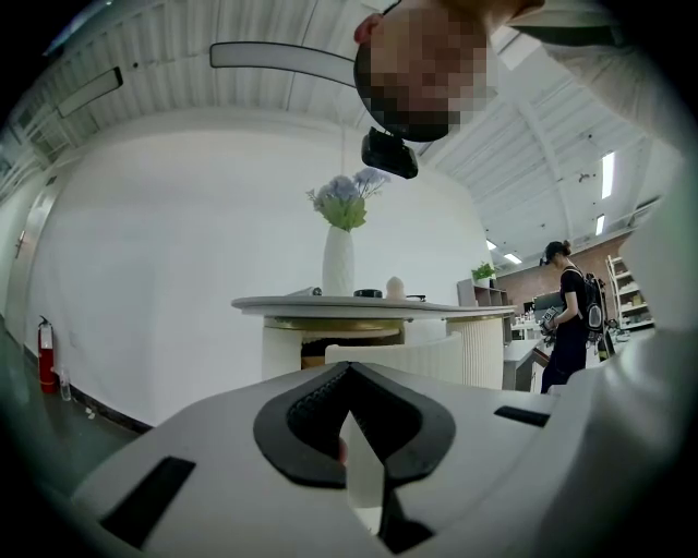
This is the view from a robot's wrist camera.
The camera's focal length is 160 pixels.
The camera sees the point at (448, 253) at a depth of 132 centimetres.
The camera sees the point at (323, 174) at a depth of 101 centimetres.
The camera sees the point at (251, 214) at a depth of 77 centimetres.
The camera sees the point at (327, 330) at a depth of 28 centimetres.
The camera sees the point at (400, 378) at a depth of 8 centimetres.
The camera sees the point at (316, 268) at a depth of 84 centimetres.
